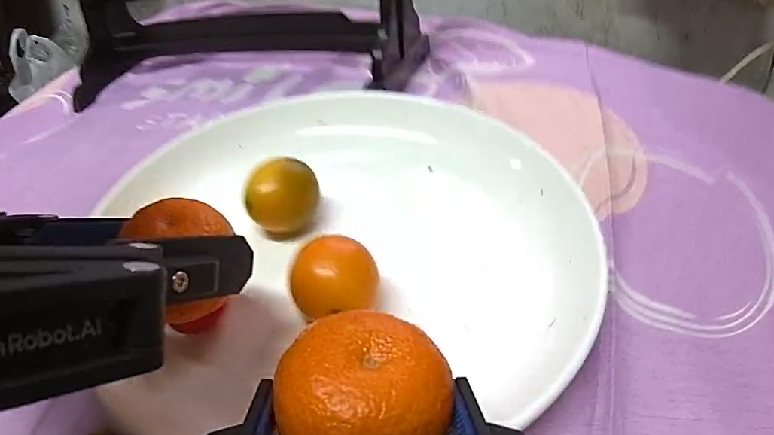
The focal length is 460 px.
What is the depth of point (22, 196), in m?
0.289
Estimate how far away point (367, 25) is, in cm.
33.9
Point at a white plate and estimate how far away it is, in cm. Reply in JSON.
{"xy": [484, 239], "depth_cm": 23.0}
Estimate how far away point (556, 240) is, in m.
0.211
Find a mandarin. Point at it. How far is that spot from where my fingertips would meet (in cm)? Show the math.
Where the fingertips would meet: pixel (371, 401), depth ≈ 12.9 cm
Mandarin: pixel (363, 385), depth ≈ 9.9 cm
Forward = object depth - fingertip depth = 9.9 - 12.9 = -3.0 cm
Right of the fingertips ≈ -0.2 cm
Down from the fingertips ≈ -1.2 cm
Total distance = √(forward² + right² + down²) = √((-3.0)² + (-0.2)² + (-1.2)²) = 3.2 cm
